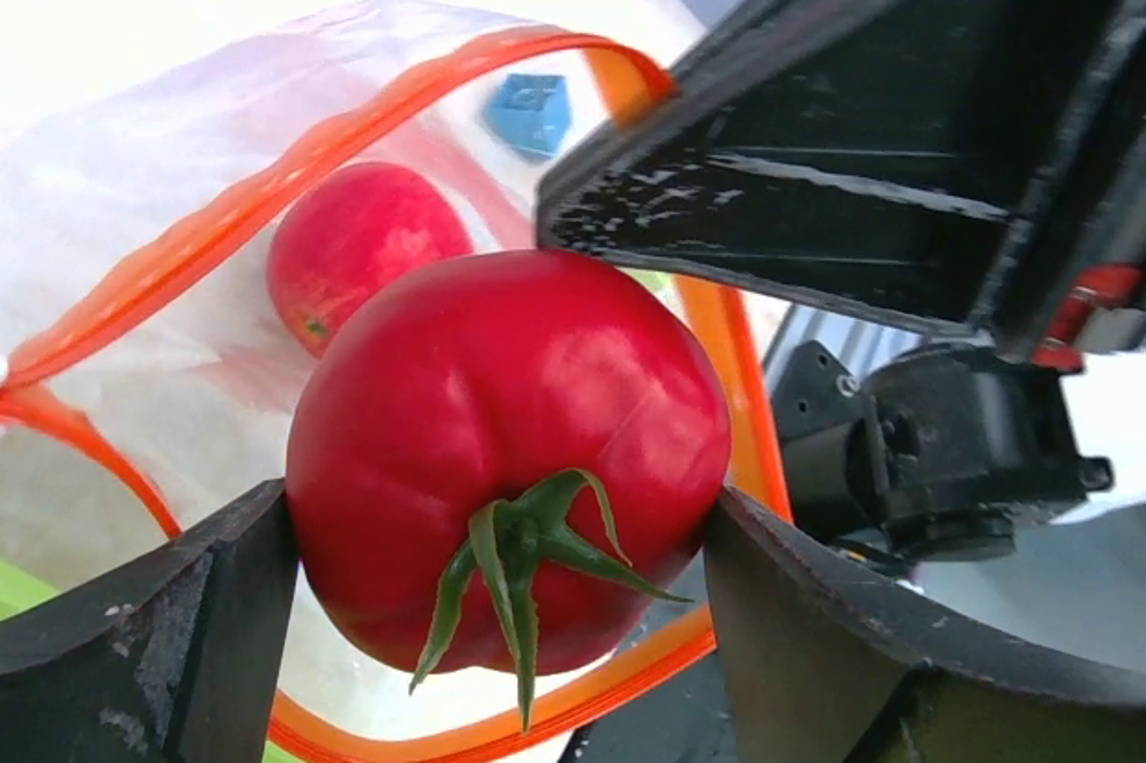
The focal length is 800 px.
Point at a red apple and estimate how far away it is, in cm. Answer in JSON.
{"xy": [372, 224], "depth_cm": 28.9}
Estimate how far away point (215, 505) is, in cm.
30.4
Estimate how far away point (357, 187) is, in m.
0.293
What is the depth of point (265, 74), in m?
0.365
